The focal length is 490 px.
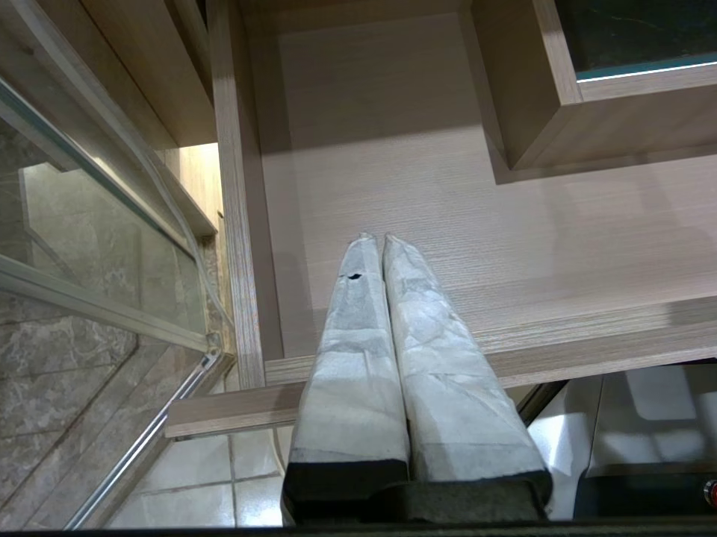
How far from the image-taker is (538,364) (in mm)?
265

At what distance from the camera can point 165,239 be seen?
0.536 meters

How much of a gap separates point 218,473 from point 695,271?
1.915ft

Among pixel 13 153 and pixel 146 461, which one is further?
pixel 146 461

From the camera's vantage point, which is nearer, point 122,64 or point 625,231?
point 122,64

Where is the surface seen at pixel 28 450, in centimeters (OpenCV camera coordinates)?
(-42.6, 23.4, 59.7)

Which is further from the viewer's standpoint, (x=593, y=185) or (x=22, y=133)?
(x=593, y=185)

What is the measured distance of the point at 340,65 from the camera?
1.635ft

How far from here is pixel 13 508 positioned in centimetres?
57.9

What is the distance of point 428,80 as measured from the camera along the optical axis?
0.496 m

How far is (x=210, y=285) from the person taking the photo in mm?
656

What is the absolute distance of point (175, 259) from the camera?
570mm

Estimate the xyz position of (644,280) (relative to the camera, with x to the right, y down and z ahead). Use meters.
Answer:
(0.260, 0.012, 0.449)

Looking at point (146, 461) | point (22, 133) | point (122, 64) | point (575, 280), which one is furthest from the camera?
point (146, 461)

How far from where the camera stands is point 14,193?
276mm

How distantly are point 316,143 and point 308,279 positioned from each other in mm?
138

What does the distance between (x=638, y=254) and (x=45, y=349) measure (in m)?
0.715

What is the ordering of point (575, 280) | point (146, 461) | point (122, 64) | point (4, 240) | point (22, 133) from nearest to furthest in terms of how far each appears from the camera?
point (4, 240)
point (22, 133)
point (122, 64)
point (575, 280)
point (146, 461)

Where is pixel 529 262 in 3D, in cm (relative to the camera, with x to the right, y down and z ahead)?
(15.6, -0.5, 45.0)

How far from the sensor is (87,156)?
36.7 centimetres

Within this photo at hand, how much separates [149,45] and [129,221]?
15.6 centimetres

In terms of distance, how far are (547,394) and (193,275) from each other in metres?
0.449

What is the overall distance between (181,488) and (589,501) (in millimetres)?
478
